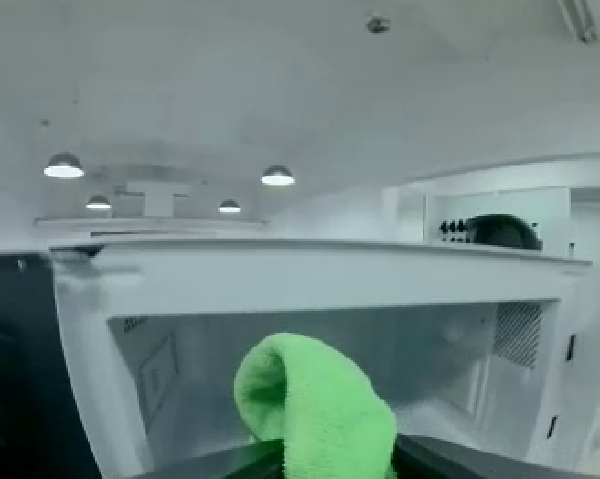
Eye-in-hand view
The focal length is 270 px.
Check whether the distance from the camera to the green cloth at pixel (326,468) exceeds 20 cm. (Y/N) N
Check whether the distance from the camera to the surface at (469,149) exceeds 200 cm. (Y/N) Y
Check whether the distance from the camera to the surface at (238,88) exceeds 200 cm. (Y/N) Y
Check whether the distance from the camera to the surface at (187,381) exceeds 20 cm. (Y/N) Y
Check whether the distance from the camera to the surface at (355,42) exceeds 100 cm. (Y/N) Y
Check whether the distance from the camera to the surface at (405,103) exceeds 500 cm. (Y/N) N
